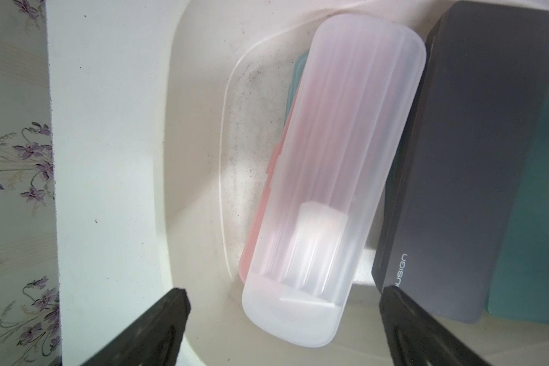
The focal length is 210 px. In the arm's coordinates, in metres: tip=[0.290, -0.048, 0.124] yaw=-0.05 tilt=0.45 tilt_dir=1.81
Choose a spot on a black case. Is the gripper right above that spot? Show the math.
Black case: pixel (493, 46)
Where the gripper would land: (296, 252)
Error right in the image ~ 0.128 m
Error up in the image ~ 0.131 m
Image right, in the arm's axes = (cos(yaw), sin(yaw)) = (cos(-0.05), sin(-0.05)) = (0.999, -0.050)
Image up, in the arm's axes = (-sin(yaw), cos(yaw)) = (0.050, 0.999)
Move = error right * image right + error up * image up = 0.128 * (0.999, -0.050) + 0.131 * (0.050, 0.999) = (0.134, 0.124) m
Target = tip + move = (0.290, -0.048) + (0.134, 0.124) = (0.424, 0.076) m
Length of the move = sqrt(0.134**2 + 0.124**2) = 0.183 m
Lined up (within 0.02 m)? 0.183 >= 0.02, so no
